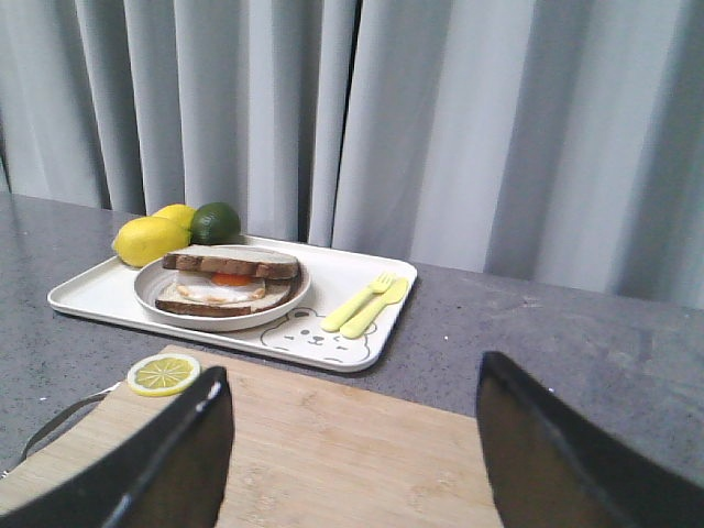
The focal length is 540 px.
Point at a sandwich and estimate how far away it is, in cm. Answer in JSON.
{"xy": [221, 281], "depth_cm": 60.7}
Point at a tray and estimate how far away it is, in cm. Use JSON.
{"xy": [99, 294], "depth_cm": 63.1}
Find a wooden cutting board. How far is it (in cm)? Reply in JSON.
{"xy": [328, 453], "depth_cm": 39.1}
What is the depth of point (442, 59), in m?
0.722
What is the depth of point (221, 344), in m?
0.535
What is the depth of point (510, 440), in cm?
9.4
